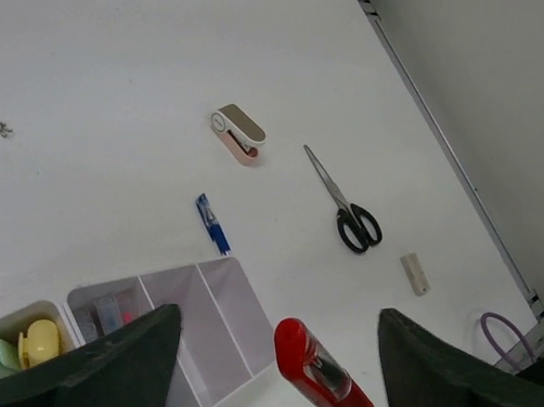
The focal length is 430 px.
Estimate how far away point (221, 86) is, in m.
0.503
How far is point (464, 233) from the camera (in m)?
0.657
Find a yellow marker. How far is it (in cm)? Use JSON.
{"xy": [38, 346], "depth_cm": 21.2}
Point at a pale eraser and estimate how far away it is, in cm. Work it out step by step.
Pixel: (411, 262)
Edges: (407, 254), (424, 294)
Size in pixels = √((424 - 407)² + (294 - 254)²) = 43 px
True size ≈ 5.6 cm
Depth = focal length · true size / size in pixels = 430 · 5.6 / 43 = 56.0 cm
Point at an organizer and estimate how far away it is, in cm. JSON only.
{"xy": [225, 345], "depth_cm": 30.9}
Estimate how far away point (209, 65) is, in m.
0.506
